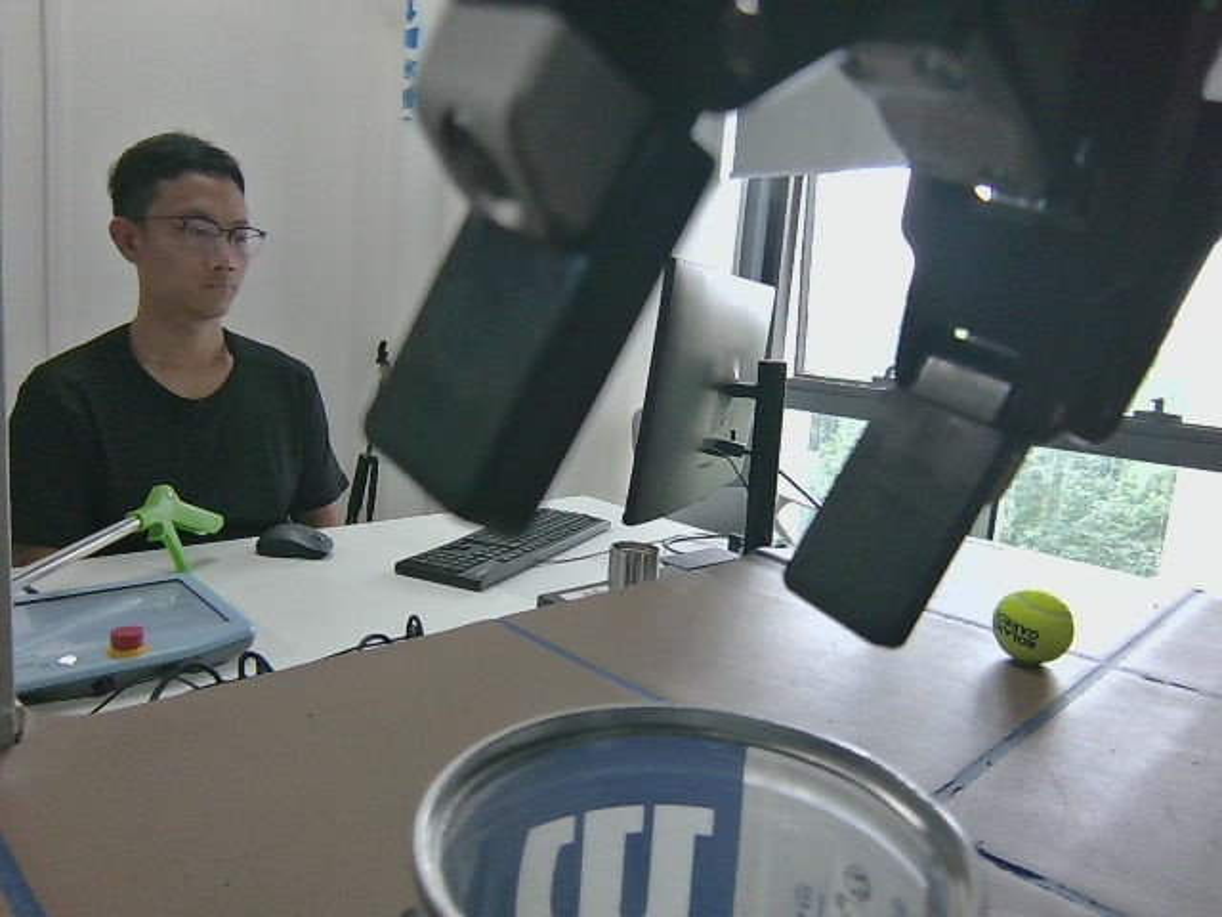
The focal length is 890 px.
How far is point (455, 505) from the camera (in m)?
0.15
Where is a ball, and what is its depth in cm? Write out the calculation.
Pixel: (1033, 621)
Endpoints: (1033, 591), (1033, 663)
Size in the image = 663 - 591 = 72 px
Real size ~ 6.4 cm
Depth = focal length * real size / size in the image = 890 * 6.4 / 72 = 79.1 cm
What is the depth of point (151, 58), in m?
2.24
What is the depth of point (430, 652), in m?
0.71
